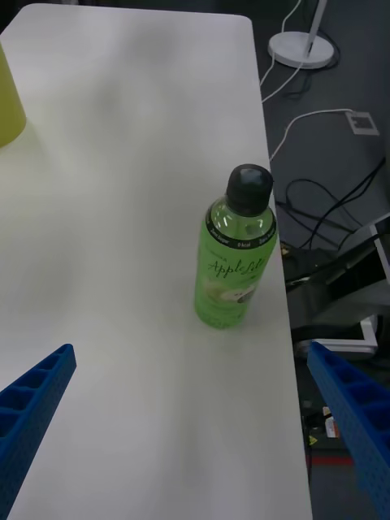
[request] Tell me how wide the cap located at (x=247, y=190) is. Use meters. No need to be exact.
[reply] 0.03 meters
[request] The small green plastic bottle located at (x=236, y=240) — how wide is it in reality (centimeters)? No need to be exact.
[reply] 6 centimeters
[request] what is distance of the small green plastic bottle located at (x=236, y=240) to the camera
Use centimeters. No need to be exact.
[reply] 24 centimeters
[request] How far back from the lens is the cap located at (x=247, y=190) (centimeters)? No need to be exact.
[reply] 21 centimeters
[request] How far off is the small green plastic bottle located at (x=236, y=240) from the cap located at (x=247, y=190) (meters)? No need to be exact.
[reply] 0.04 meters
